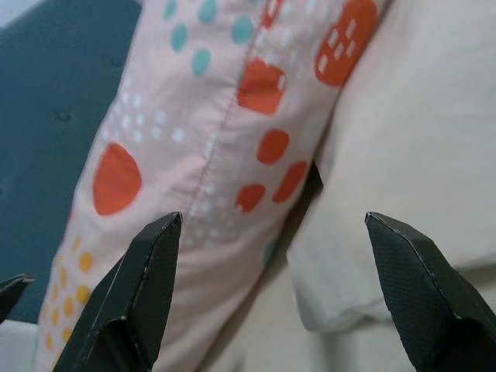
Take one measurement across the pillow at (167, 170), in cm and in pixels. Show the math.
Physical span ~ 16.1 cm
Endpoints: (93, 143), (287, 214)
Span in pixels = sqrt((287 - 93)**2 + (214 - 143)**2) = 207 px
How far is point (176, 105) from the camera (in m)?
0.192
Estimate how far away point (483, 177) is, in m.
0.123
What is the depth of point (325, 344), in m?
0.202
